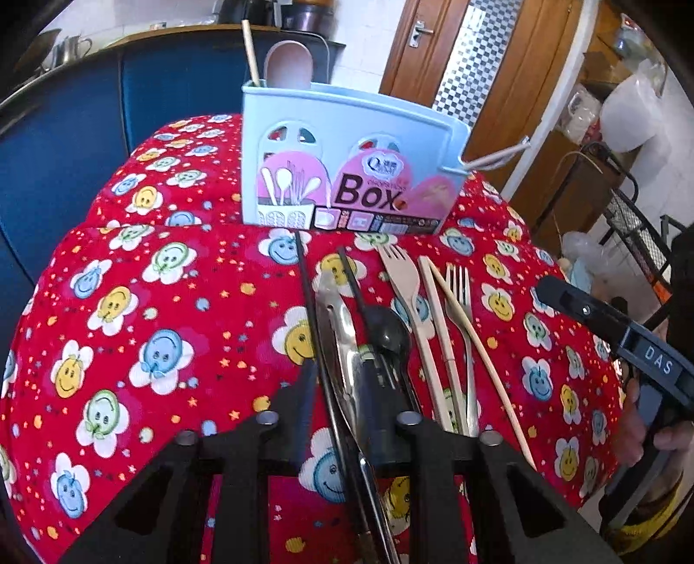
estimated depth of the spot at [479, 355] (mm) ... 164
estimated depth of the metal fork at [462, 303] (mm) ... 190
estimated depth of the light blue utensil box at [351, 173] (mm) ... 175
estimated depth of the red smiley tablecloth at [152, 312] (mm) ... 135
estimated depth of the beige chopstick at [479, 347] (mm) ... 164
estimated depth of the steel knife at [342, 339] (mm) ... 150
